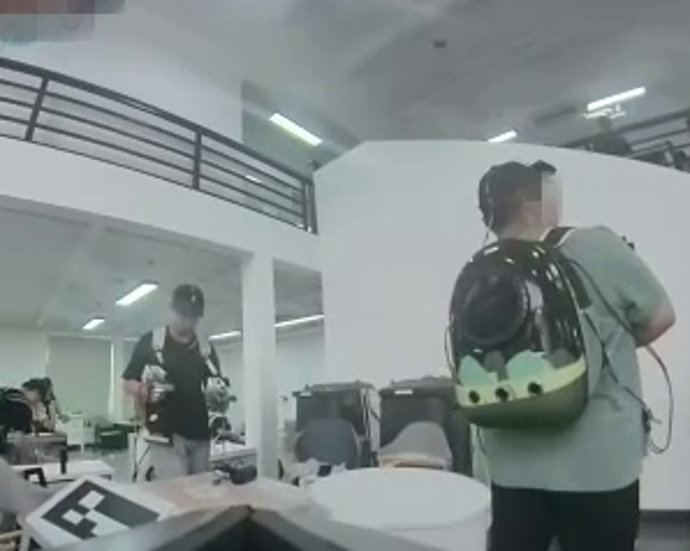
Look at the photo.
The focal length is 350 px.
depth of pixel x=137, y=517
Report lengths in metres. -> 0.13
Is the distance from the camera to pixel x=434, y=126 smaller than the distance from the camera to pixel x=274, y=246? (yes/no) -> no
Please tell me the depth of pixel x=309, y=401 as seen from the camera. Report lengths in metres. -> 2.46
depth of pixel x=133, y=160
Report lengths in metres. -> 2.57
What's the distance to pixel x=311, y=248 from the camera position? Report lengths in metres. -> 3.66
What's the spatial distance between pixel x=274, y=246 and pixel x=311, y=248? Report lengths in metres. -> 0.49
